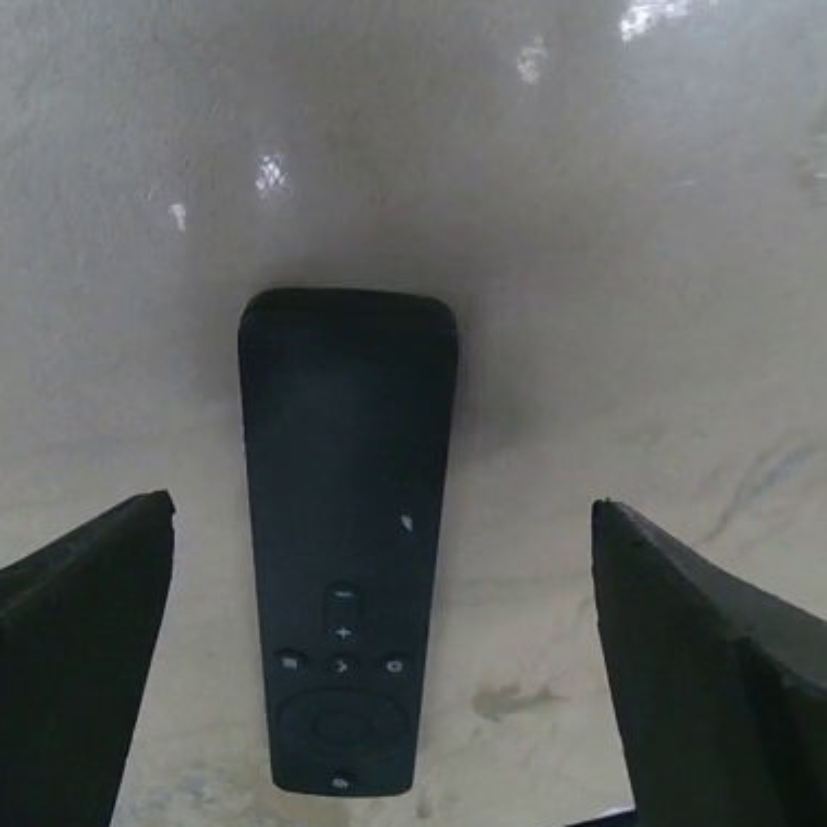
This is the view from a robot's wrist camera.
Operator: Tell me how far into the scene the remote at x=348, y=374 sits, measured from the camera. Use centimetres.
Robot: Roughly 14.8 cm from the viewpoint.
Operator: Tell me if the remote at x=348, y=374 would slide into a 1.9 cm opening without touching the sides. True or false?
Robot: False
